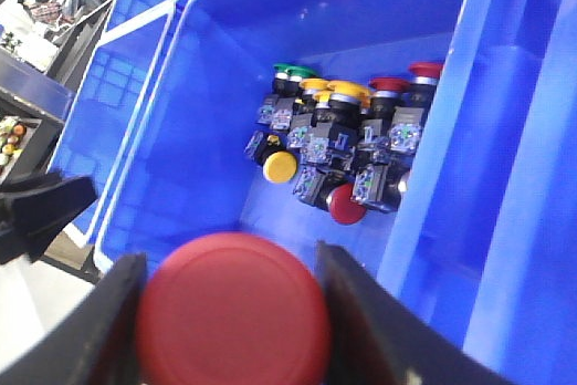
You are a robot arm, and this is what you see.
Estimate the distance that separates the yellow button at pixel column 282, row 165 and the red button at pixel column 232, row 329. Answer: approx. 489 millimeters
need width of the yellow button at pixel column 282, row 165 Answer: approx. 35 millimeters
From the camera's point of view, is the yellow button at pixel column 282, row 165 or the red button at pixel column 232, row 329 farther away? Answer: the yellow button
